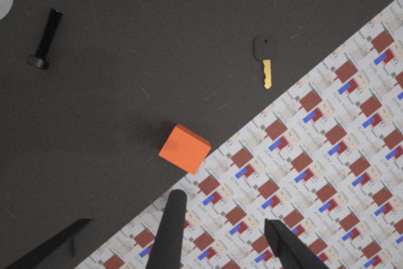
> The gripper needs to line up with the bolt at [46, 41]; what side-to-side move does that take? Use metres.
0.159 metres left
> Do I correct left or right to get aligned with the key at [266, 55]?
right
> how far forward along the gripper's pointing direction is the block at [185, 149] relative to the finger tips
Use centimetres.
about 11.9 centimetres
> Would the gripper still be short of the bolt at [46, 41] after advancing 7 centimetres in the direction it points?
yes
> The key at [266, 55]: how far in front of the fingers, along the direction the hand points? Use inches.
about 6.1 inches
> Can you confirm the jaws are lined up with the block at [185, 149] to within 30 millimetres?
yes
